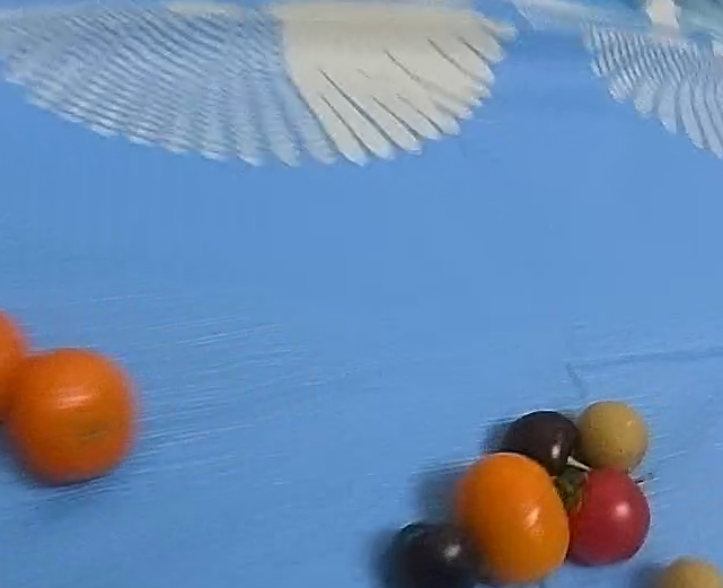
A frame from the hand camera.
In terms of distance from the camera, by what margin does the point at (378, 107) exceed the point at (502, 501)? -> By about 14.4 centimeters.
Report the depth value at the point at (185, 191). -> 31.9 centimeters or so.
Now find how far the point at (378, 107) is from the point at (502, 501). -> Approximately 20.7 centimeters.
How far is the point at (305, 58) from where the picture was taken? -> 39.2 centimeters from the camera.
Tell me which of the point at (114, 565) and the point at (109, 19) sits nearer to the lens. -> It looks like the point at (114, 565) is nearer.
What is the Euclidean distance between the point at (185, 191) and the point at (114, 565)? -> Looks like 15.3 centimeters.
